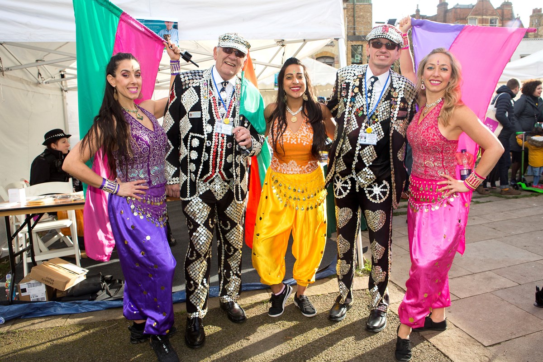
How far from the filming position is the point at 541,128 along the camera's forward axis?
279 inches

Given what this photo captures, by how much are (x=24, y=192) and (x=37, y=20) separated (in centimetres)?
160

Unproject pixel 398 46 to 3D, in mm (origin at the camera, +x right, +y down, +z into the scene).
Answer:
(850, -901, 2555)

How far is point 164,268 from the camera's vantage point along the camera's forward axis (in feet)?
7.75

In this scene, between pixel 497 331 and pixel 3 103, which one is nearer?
pixel 497 331

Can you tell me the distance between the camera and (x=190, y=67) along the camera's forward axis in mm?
8344

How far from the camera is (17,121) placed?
568cm

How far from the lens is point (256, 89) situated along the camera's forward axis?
2.83 m

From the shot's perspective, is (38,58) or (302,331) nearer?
(302,331)

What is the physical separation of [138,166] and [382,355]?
1.94 metres

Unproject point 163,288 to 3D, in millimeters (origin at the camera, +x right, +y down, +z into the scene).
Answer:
(-677, 674, 2395)

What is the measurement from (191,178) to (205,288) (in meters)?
0.78

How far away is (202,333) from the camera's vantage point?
2.62 metres

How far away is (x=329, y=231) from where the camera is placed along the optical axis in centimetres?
443

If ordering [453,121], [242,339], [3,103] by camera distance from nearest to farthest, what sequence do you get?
[453,121] → [242,339] → [3,103]

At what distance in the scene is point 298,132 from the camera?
2.75m

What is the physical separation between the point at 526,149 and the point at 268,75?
20.0 ft

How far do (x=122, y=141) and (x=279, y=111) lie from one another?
1148 mm

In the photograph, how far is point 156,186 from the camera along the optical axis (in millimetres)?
2438

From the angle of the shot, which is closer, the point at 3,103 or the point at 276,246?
the point at 276,246

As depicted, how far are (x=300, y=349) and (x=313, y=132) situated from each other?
1486mm

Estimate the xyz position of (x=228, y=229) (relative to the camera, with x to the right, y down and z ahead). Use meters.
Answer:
(-0.31, 0.35, 2.75)

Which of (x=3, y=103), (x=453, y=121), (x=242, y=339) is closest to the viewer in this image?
(x=453, y=121)
